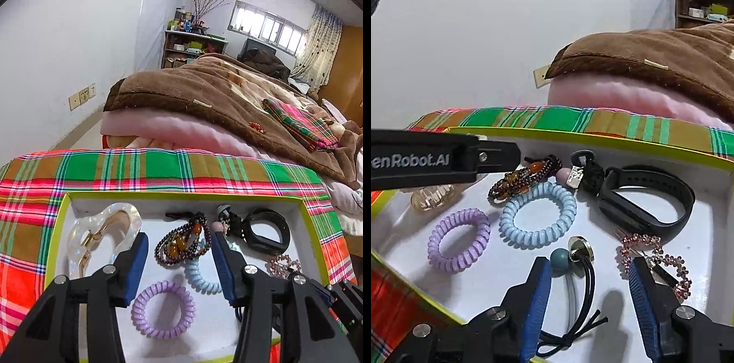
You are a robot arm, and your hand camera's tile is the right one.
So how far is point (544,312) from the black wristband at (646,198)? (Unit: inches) 4.5 in
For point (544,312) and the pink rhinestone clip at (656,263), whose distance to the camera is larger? The pink rhinestone clip at (656,263)
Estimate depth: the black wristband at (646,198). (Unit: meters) 0.174 m
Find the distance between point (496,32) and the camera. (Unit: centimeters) 89.9 cm
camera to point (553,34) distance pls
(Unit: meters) 1.082 m
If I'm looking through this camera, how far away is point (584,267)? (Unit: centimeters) 13.2 cm
